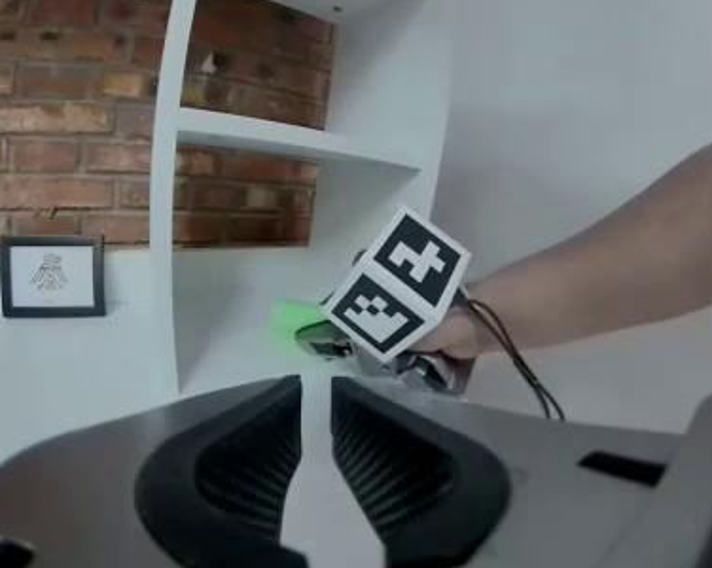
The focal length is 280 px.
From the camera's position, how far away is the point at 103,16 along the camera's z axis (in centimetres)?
20.9

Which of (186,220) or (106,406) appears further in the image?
(186,220)

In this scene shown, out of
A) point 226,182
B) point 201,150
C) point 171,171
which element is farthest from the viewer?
point 226,182

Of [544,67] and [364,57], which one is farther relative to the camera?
[544,67]

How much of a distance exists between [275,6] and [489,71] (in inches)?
18.97

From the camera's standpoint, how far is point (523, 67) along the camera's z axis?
466 millimetres

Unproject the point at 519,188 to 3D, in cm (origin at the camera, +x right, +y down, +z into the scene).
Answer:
(34.7, -18.8, 54.5)

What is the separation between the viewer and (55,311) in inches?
10.59

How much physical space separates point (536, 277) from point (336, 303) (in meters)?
0.139

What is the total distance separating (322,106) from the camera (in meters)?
0.504

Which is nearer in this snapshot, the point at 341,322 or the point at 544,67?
the point at 341,322

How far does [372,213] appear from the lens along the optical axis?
1.256 feet

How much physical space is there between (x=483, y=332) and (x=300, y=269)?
388 mm

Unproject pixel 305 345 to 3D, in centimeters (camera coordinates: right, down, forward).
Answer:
(-5.4, 6.9, 31.5)

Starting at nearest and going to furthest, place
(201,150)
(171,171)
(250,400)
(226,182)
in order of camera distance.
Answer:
(250,400) → (171,171) → (201,150) → (226,182)

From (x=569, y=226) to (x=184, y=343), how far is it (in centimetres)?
66.2

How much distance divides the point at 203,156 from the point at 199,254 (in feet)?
0.568

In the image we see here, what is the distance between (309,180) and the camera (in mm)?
555

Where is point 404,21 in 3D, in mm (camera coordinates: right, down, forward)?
(75, -333, 279)

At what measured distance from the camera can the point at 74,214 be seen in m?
0.316

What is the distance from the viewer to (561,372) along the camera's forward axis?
1.674ft

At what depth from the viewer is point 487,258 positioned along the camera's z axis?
24.76 inches

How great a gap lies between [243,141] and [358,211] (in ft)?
0.705
